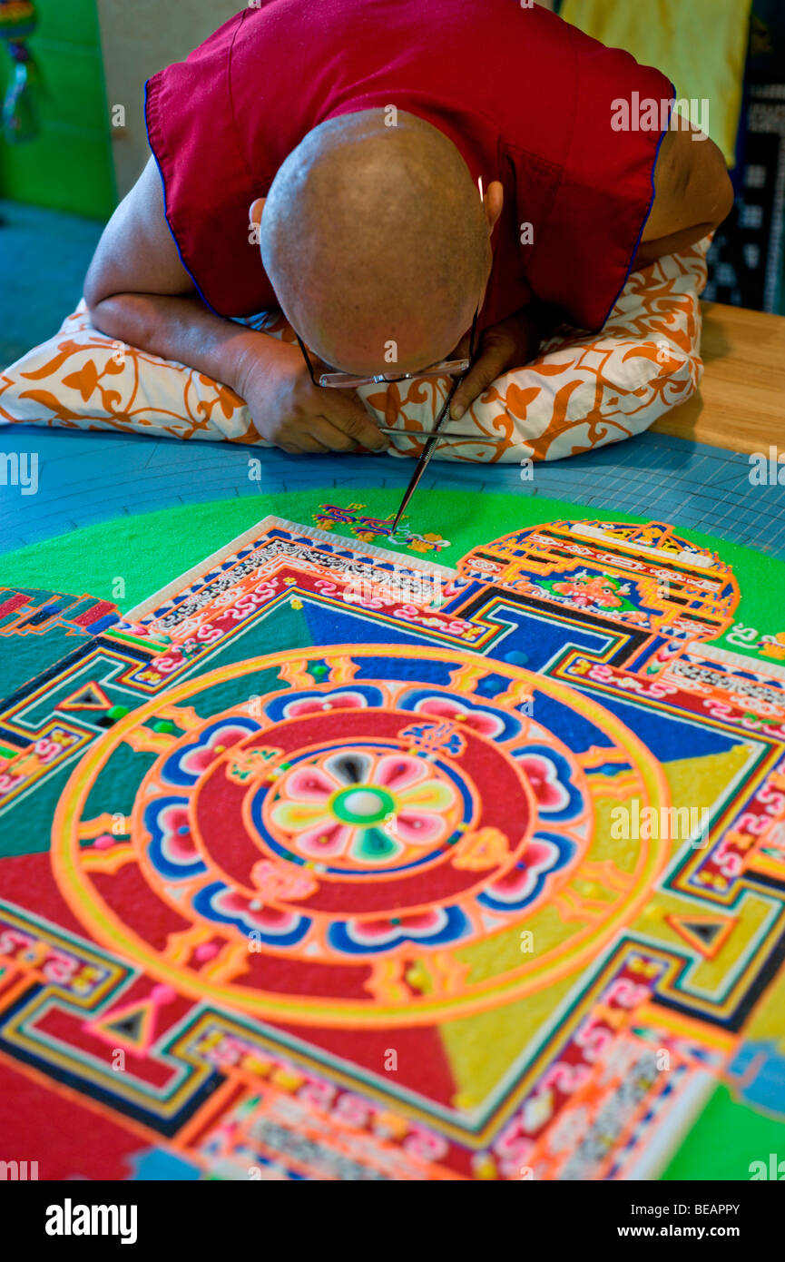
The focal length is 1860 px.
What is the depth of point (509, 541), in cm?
159.1
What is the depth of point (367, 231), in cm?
138.0
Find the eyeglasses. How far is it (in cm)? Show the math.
Pixel: (391, 378)
Opposite edges: (310, 379), (474, 358)
Span in the image = sqrt((474 - 310)**2 + (379 - 358)**2) = 165 px
Physical span ~ 13.5 cm
Depth = focal length * physical span / span in the image = 1860 * 13.5 / 165 = 152.2 cm
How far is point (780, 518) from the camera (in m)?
1.62
